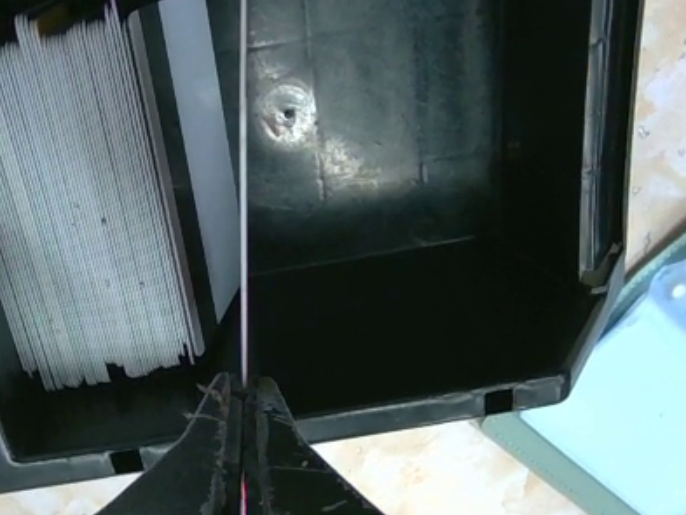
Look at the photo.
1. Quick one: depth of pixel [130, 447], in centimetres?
approx. 17.0 centimetres
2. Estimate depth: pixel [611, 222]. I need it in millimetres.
approx. 210 millimetres
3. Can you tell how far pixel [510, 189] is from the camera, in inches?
approx. 9.3 inches
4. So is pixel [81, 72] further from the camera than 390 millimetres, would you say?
no
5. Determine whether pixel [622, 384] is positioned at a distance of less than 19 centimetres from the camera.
no
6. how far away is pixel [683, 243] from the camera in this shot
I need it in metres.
approx. 0.266 metres
